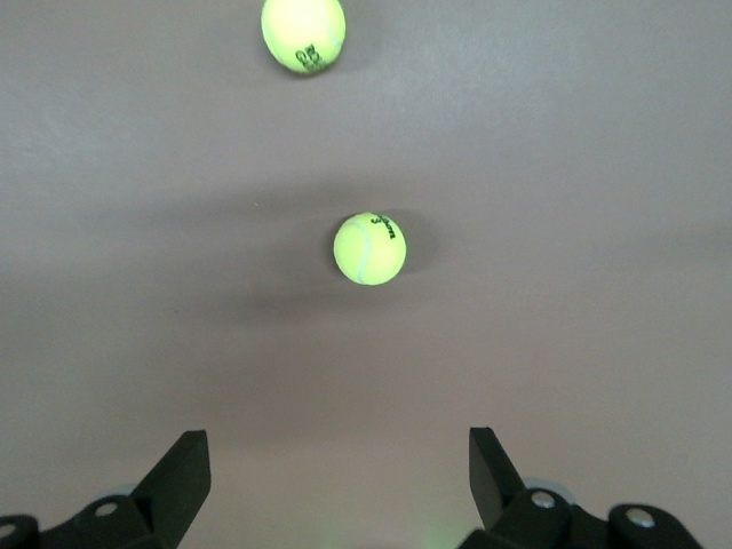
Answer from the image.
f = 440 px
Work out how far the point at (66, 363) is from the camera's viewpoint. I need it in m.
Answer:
0.502 meters
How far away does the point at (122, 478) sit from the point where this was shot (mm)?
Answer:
551 millimeters
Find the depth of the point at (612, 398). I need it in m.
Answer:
0.497 meters
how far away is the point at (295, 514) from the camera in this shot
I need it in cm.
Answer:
56.4 centimeters
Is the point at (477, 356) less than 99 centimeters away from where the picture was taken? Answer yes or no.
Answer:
Yes
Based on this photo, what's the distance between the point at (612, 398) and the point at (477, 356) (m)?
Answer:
0.165 meters
